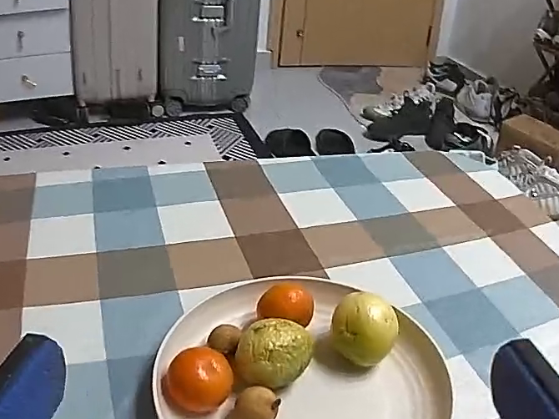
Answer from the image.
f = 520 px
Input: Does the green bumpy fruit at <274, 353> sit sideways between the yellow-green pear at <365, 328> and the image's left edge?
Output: Yes.
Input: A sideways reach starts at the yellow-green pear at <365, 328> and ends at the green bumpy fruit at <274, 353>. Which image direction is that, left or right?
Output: Left.
